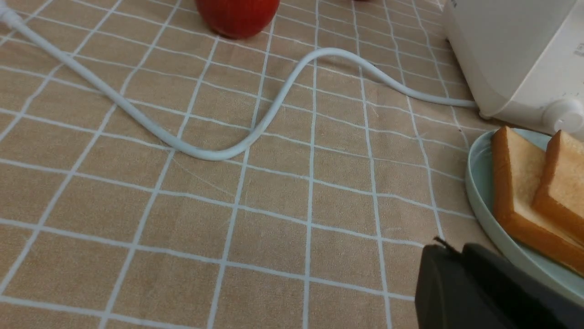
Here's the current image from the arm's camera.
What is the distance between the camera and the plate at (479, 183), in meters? Roughly 0.326 meters.
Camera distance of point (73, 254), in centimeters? Its depth is about 19.3 centimeters.
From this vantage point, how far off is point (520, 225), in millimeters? Depth: 277 millimeters.
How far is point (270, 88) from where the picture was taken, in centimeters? Close to 34.6 centimeters.
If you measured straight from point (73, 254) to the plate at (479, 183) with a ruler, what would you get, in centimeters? Best guess: 28.3 centimeters.
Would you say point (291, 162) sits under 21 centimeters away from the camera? No.
